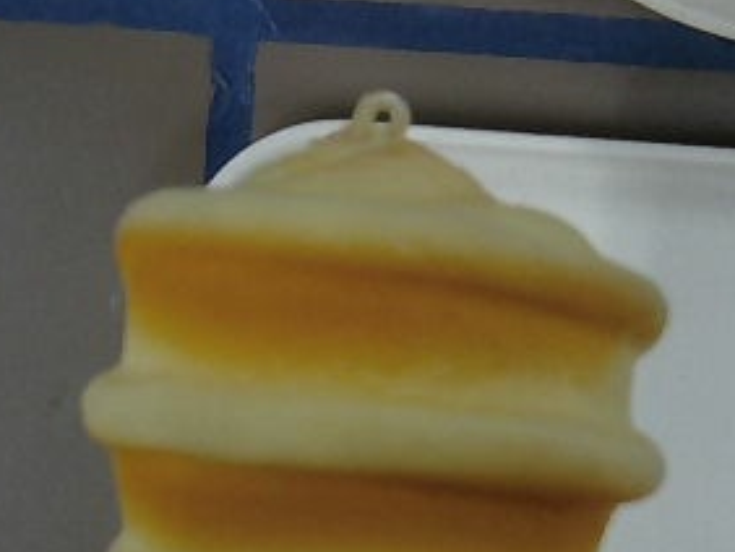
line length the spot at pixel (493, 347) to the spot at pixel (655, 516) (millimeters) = 188
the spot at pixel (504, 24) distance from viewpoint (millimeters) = 269
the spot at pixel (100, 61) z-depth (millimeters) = 263
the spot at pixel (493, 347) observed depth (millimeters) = 122
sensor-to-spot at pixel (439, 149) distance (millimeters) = 270
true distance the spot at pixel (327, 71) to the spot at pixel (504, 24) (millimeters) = 40
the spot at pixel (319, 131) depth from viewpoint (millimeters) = 258
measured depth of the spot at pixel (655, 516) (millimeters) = 295
